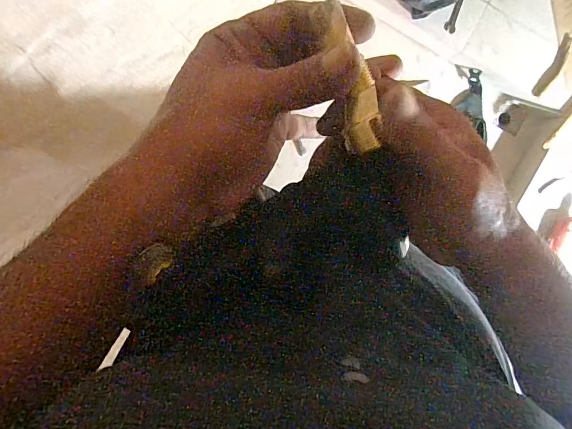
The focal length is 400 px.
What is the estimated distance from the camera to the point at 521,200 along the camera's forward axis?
125.3cm

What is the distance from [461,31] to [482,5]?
0.346 feet

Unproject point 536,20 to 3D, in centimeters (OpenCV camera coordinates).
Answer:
(79.9, -61.9, 116.1)

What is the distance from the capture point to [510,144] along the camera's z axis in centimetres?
133.5

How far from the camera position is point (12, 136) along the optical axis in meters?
0.496

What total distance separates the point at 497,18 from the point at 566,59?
0.821ft

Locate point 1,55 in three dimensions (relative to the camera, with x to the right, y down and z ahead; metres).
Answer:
(-0.291, -0.166, 0.424)

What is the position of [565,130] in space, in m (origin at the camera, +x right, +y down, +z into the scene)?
(0.884, -0.266, 1.171)

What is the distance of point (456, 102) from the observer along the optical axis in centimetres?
126.5

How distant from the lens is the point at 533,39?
115.7cm

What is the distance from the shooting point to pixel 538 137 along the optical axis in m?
1.227

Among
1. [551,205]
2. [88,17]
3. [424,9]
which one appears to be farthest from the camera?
[551,205]

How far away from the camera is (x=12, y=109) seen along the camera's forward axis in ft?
1.562

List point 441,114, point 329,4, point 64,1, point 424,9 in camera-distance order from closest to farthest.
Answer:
point 329,4 → point 441,114 → point 64,1 → point 424,9

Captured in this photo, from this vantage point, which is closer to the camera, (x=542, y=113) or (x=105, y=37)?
(x=105, y=37)

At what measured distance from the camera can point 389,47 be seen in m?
1.324

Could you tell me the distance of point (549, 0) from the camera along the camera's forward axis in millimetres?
1119

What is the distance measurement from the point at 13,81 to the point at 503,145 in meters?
1.408

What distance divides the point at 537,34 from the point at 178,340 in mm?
1390

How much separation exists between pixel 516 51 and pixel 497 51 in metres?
0.055

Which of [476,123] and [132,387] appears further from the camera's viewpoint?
[476,123]

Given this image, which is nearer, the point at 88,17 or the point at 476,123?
the point at 88,17

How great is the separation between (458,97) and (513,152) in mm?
290
